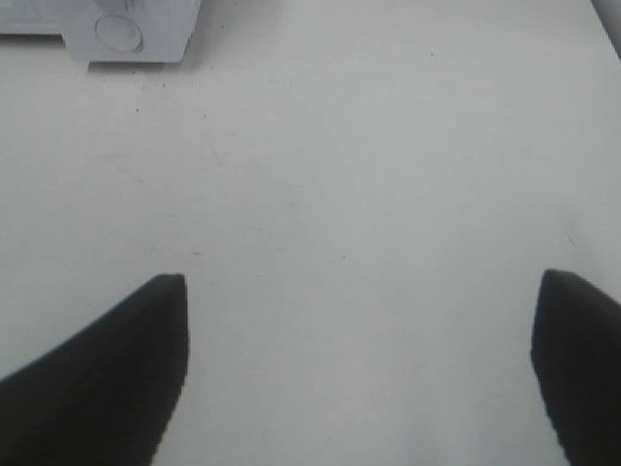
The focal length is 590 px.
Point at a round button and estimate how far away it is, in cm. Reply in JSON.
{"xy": [117, 32], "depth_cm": 48.4}
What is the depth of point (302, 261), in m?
0.399
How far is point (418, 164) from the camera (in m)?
0.459
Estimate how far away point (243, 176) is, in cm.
44.8
